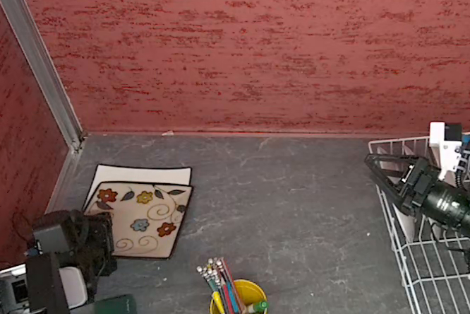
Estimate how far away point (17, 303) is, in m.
0.56
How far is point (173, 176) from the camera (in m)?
1.15
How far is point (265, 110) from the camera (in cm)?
122.9
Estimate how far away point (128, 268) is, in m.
1.01
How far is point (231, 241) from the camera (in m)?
1.06
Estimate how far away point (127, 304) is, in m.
0.93
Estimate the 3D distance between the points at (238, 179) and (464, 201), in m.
0.57
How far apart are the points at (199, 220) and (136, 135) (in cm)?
31.8
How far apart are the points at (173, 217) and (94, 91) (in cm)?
38.1
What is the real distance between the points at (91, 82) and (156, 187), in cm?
29.7
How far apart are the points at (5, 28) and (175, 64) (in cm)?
32.9
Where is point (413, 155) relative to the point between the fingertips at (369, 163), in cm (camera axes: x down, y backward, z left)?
-0.8, 7.2, -5.1
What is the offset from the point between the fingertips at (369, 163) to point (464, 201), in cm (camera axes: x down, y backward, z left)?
5.7, 6.1, -12.5
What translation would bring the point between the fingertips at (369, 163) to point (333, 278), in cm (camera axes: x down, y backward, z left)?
21.5, -21.8, 4.0
